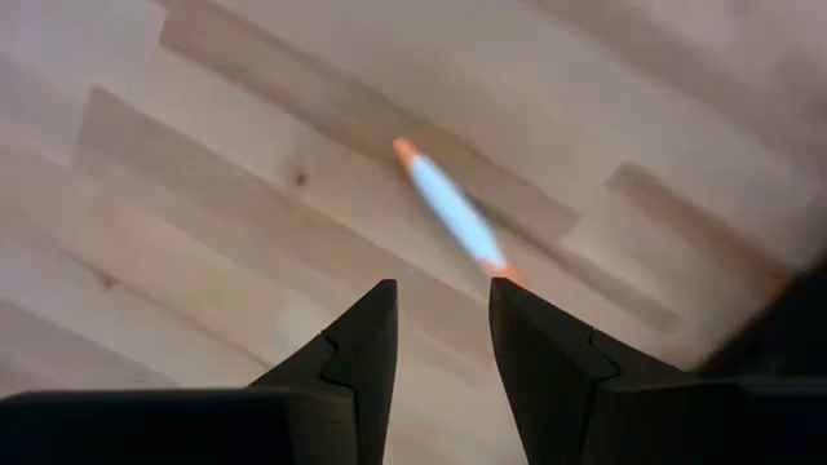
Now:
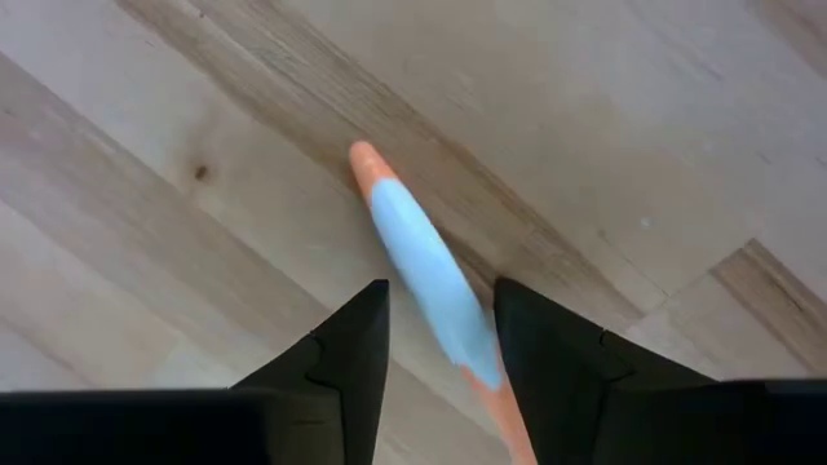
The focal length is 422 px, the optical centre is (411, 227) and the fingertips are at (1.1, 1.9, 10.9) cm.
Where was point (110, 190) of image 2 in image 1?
[239, 202]
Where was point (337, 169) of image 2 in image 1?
[389, 162]
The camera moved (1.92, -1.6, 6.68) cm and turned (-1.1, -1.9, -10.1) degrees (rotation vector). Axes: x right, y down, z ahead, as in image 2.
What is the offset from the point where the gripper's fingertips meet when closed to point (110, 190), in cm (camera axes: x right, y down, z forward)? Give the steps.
Match in image 1: (239, 202)
Lens distortion: small
Without the rotation = (239, 202) rotated by (1.1, 1.9, 10.1) degrees = (262, 166)
Disparity in x = 262 - 110 = 152 px
Pixels from centre = 262 - 411 = -149 px
Depth = (focal length · move right - pixels from centre · move ahead) / disparity = (422 · 1.92 - (-149) · 6.68) / 152 = (810.24 - (-995.32)) / 152 = 1805.56 / 152 = 11.9 cm
Right of the camera = (x - centre x) · depth / focal length = (110 - 411) · 11.9 / 422 = -8.5 cm
Down from the camera = (y - centre y) · depth / focal length = (190 - 227) · 11.9 / 422 = -1.0 cm
From the fingertips = (right, down, depth) - fingertips = (-8.5, -1.0, 11.9) - (1.1, 1.9, 10.9) = (-9.6, -2.9, 1.0) cm
Between the fingers? no
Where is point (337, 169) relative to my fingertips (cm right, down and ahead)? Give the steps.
Match in image 1: (389, 162)
Lens distortion: small
Without the rotation = (389, 162) rotated by (1.1, 1.9, 10.1) degrees = (415, 152)
Disparity in x = 415 - 337 = 78 px
Pixels from centre = 415 - 411 = 4 px
Depth = (focal length · move right - pixels from centre · move ahead) / disparity = (422 · 1.92 - 4 · 6.68) / 78 = (810.24 - 26.72) / 78 = 783.52 / 78 = 10.0 cm
Right of the camera = (x - centre x) · depth / focal length = (337 - 411) · 10.0 / 422 = -1.8 cm
Down from the camera = (y - centre y) · depth / focal length = (169 - 227) · 10.0 / 422 = -1.4 cm
From the fingertips = (right, down, depth) - fingertips = (-1.8, -1.4, 10.0) - (1.1, 1.9, 10.9) = (-2.9, -3.3, -0.9) cm
Between the fingers? no
